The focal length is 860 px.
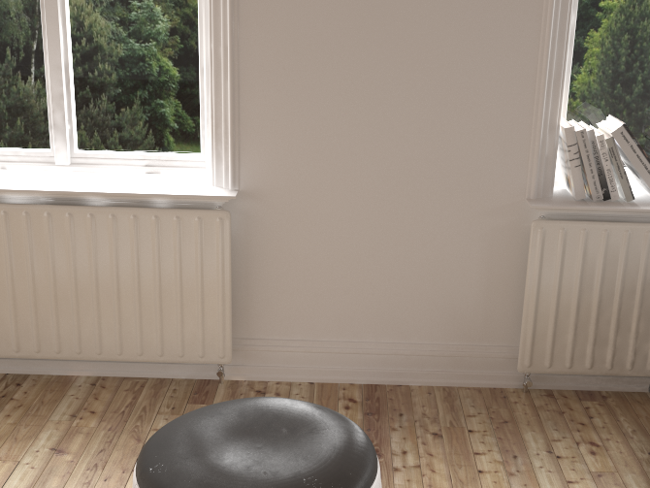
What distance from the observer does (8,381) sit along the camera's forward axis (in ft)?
9.58

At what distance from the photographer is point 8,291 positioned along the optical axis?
2.82 metres

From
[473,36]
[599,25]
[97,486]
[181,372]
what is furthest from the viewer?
[181,372]

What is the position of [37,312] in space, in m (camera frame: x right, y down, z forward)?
(-0.94, 0.22, 2.84)

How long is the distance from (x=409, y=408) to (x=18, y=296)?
4.33 ft

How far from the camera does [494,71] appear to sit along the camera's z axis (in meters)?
2.63

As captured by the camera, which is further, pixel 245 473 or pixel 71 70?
pixel 71 70

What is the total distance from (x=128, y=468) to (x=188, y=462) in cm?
82

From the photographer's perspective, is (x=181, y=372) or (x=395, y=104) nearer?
(x=395, y=104)

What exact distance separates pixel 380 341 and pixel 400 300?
164 mm

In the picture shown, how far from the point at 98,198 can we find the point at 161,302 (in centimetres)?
39

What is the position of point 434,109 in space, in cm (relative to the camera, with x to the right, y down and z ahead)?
(34, -42, 267)

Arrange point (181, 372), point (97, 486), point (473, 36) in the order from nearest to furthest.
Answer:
point (97, 486), point (473, 36), point (181, 372)

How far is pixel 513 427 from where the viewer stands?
8.82 feet

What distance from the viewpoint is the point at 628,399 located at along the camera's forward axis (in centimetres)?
288

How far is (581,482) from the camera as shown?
7.88 feet

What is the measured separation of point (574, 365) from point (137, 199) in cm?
153

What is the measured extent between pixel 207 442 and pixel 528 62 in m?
1.55

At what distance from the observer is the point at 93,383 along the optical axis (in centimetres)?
292

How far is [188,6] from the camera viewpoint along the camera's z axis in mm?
2806

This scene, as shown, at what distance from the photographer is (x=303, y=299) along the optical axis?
2.88 metres

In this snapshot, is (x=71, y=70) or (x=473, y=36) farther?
(x=71, y=70)

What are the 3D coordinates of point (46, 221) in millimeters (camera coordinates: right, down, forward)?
(-879, -71, 2743)
